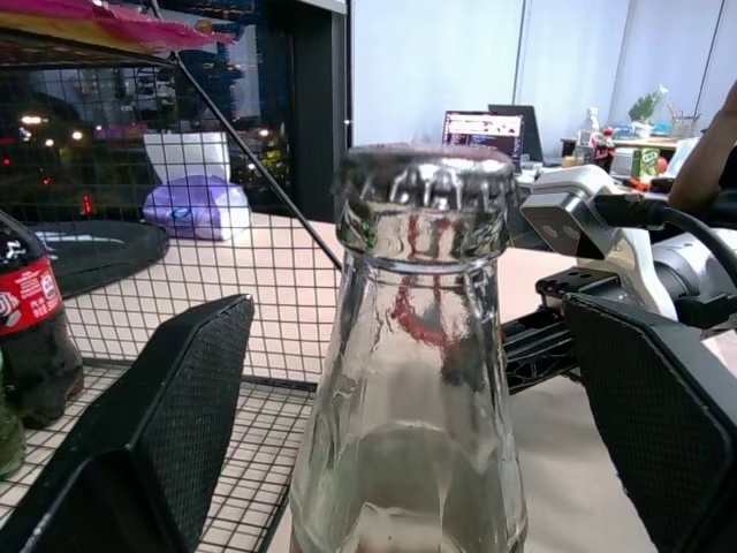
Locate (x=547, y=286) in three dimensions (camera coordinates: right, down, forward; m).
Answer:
(0.100, 0.004, 0.250)

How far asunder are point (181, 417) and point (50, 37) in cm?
17.2

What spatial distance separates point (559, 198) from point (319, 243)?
0.401 ft

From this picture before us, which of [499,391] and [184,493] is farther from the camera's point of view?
[499,391]

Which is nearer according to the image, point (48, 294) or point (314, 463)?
point (314, 463)

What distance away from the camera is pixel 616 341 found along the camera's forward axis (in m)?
0.08

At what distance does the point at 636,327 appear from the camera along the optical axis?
0.249ft

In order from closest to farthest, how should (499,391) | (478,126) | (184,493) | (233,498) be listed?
(184,493) < (499,391) < (233,498) < (478,126)

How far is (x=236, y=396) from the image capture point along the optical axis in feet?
0.30

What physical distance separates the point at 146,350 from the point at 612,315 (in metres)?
0.08

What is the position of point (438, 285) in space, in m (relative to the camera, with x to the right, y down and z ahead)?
(0.013, 0.001, 0.083)

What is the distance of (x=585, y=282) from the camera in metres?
0.23

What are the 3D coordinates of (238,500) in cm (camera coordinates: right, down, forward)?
(-6.3, 10.9, 22.4)

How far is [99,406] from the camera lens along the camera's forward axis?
0.06 m

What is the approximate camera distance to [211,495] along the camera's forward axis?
76mm

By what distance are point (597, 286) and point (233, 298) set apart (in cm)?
19.4

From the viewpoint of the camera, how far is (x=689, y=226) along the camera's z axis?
18.2 centimetres

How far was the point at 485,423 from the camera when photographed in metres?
0.09

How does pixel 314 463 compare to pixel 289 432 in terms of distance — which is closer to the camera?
pixel 314 463

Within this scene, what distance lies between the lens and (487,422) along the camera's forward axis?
0.09 metres

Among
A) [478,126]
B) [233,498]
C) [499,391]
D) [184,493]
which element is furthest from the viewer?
[478,126]

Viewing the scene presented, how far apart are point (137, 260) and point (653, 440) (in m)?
0.56

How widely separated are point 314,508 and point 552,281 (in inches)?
7.70
